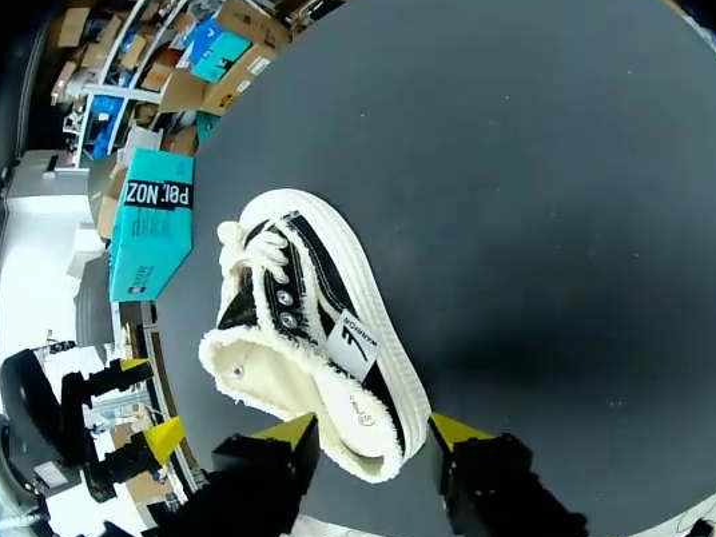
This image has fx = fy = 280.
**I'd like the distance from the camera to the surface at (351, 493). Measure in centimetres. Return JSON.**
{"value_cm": 22.1}

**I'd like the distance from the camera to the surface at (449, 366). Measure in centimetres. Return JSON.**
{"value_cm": 17.9}

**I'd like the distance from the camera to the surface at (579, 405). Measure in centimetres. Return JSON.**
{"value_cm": 12.1}

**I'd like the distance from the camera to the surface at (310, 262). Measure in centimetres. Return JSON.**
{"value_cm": 19.6}

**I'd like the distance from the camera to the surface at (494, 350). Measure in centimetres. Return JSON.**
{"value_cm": 16.2}

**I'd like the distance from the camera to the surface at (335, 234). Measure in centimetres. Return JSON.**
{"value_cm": 21.5}

